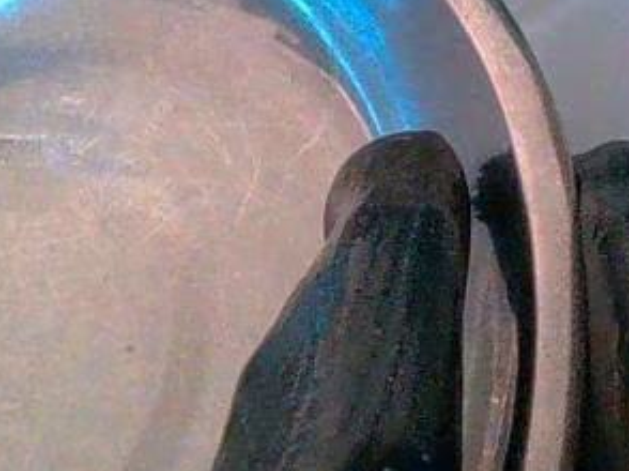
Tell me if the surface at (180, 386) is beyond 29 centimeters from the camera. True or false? false
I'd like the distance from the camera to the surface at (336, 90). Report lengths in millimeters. I'd estimate 130 millimeters.
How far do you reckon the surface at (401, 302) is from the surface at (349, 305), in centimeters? approx 0.4 centimeters
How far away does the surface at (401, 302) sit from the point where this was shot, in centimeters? 6.9 centimeters.
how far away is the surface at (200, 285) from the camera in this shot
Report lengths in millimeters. About 126 millimeters.
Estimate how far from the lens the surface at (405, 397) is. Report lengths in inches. 2.5 inches or so.
